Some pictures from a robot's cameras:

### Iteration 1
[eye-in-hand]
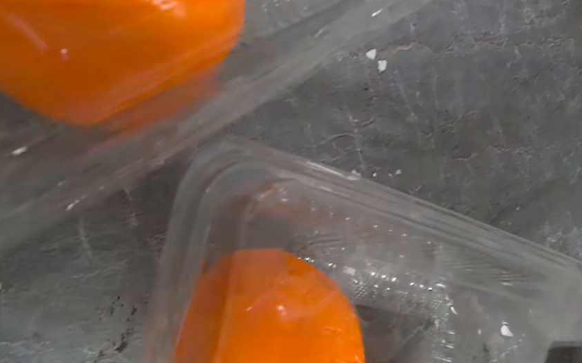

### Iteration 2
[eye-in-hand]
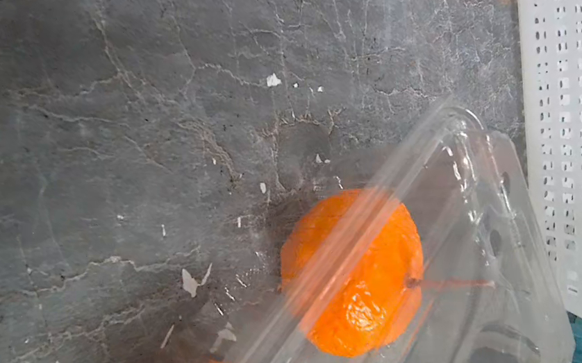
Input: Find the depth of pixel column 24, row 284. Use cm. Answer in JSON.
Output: {"value_cm": 12.4}
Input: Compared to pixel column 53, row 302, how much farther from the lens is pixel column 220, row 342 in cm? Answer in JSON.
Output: {"value_cm": 3.6}
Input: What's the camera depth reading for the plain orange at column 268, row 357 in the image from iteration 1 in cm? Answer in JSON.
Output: {"value_cm": 13.1}
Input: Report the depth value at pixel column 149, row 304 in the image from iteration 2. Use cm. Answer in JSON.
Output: {"value_cm": 14.8}
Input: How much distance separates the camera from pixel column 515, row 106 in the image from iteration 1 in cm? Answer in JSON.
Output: {"value_cm": 25.9}
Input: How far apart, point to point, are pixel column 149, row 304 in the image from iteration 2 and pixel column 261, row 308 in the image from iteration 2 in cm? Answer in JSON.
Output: {"value_cm": 4.5}
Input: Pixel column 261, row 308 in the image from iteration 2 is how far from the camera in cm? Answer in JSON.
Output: {"value_cm": 17.7}
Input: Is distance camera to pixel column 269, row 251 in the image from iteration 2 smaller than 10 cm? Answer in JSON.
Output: {"value": false}
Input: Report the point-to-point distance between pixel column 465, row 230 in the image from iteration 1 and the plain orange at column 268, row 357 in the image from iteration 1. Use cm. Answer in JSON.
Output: {"value_cm": 13.9}
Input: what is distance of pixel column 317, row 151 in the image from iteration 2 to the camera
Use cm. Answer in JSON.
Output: {"value_cm": 19.6}
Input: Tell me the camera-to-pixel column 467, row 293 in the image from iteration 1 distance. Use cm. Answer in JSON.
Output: {"value_cm": 22.8}
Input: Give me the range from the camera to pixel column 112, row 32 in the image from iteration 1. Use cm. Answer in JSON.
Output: {"value_cm": 9.3}
